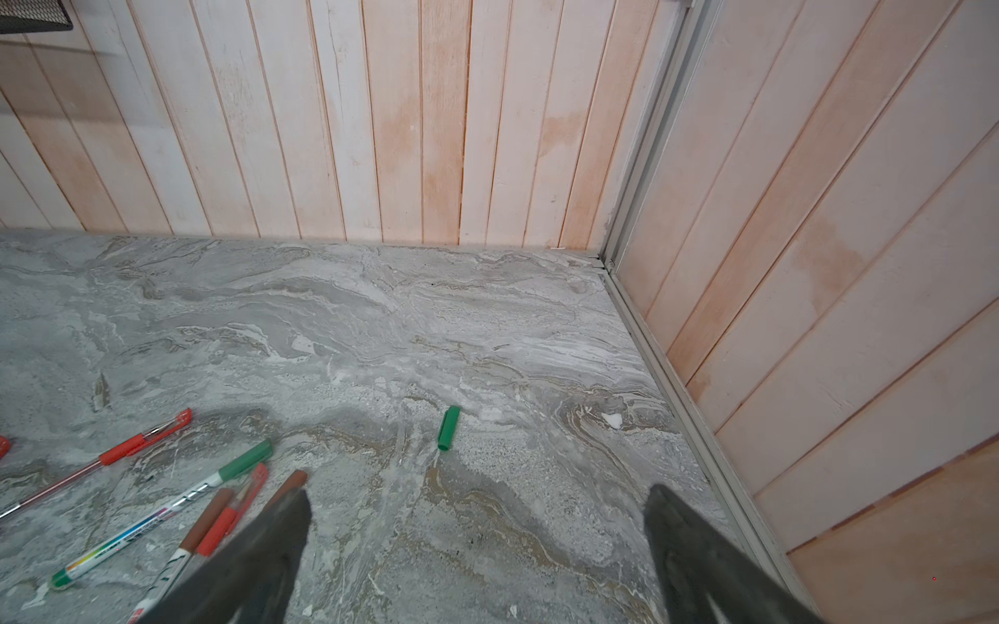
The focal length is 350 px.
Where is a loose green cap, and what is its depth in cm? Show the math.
Pixel: (449, 428)
Edges: (442, 450), (454, 405)
Size in the image = √((454 - 442)² + (450 - 405)²) = 47 px
True size ≈ 4.4 cm
Distance from the camera = focal length · true size / size in the image = 350 · 4.4 / 47 = 32.8 cm
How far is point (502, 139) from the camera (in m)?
0.531
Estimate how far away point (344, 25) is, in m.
0.455
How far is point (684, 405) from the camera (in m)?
0.434
